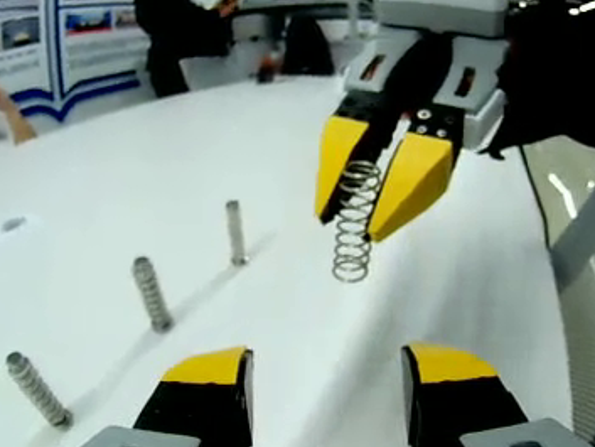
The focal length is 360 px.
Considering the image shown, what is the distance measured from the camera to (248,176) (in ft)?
1.63

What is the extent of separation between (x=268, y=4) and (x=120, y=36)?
1087 mm

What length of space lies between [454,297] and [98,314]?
27.9cm

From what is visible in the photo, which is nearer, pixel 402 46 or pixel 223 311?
pixel 402 46

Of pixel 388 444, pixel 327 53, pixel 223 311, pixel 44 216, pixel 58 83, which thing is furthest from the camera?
pixel 327 53

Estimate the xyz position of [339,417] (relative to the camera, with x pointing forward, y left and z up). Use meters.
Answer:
(0.177, -0.021, -0.108)

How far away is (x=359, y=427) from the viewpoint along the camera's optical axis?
0.17 meters

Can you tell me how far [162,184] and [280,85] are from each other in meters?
1.12

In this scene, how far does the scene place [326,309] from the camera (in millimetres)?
259

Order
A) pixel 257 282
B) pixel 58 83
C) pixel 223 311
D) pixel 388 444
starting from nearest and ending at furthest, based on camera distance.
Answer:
pixel 388 444
pixel 223 311
pixel 257 282
pixel 58 83

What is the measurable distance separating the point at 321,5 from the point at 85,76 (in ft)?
5.64

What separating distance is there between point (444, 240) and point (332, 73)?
2147 millimetres

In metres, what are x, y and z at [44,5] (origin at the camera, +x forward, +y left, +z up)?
(1.438, 1.556, 1.218)

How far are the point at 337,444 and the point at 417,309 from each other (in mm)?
123

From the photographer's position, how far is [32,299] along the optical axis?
253 millimetres

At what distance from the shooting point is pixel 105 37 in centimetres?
192.2

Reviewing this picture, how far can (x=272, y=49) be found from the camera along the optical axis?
97.91 inches

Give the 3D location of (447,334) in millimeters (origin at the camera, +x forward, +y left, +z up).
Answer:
(225, -102, -80)

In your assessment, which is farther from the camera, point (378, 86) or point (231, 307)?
point (231, 307)

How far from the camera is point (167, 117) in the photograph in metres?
0.91

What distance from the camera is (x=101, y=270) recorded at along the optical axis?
298 millimetres

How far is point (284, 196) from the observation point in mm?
436

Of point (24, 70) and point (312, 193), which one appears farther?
point (24, 70)
